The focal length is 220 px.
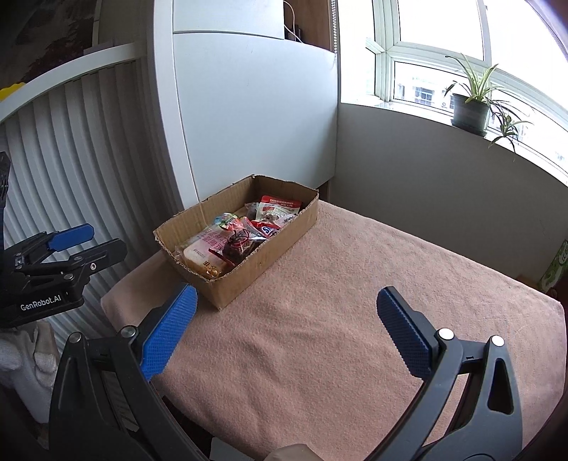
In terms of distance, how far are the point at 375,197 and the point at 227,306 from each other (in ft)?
2.446

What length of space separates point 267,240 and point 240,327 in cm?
11.8

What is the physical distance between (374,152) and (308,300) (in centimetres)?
66.8

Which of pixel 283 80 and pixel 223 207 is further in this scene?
pixel 283 80

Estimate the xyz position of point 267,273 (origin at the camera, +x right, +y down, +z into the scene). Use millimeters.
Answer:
(-27, 74, 321)

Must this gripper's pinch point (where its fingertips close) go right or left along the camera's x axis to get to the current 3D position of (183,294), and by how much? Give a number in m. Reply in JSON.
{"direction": "left", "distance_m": 0.049}

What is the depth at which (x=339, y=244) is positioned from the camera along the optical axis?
14.33 inches

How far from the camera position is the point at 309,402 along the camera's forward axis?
0.165 m

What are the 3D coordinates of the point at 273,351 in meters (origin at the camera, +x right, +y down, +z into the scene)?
(-0.014, 0.144, 0.217)

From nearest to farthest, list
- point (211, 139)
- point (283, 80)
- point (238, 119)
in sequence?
1. point (211, 139)
2. point (238, 119)
3. point (283, 80)

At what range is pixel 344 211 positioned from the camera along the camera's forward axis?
0.442 metres

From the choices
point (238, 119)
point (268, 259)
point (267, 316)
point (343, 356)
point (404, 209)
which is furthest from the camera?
point (404, 209)

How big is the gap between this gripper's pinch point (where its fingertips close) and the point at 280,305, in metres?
0.156

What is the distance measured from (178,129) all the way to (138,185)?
0.190 m

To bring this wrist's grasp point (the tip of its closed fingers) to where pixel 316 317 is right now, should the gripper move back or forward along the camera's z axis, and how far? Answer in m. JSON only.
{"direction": "forward", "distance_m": 0.125}

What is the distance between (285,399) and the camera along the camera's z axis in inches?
6.68

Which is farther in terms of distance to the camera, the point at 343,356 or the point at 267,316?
the point at 267,316

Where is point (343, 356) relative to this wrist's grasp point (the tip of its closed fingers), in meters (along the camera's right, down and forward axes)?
(0.064, 0.113, 0.079)

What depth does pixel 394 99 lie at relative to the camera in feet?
3.845

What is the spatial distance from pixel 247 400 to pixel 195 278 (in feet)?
0.509

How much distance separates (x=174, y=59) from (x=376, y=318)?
50.6 centimetres

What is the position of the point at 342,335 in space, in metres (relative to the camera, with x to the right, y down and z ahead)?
(0.067, 0.133, 0.230)

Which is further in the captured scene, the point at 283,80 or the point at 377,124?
the point at 377,124

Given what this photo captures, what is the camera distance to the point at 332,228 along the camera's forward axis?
1.316 ft

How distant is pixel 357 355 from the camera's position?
205 millimetres

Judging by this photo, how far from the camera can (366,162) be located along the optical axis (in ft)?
2.573

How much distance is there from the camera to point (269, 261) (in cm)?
31.8
